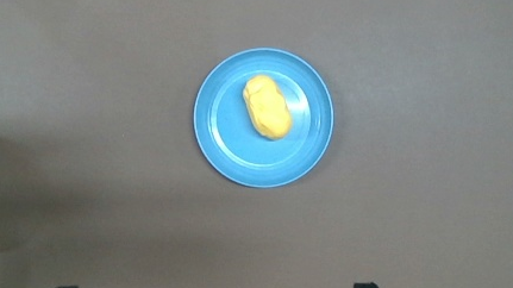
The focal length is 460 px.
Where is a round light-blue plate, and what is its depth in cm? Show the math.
Pixel: (254, 161)
Opposite edges: (263, 48), (263, 187)
Size in the image = 187 - 48 = 139 px
Physical size ≈ 19.9 cm
Distance = focal length · physical size / size in the image = 460 · 19.9 / 139 = 65.9 cm
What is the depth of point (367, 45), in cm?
66.8
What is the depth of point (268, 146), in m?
0.67
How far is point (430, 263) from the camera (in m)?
0.66
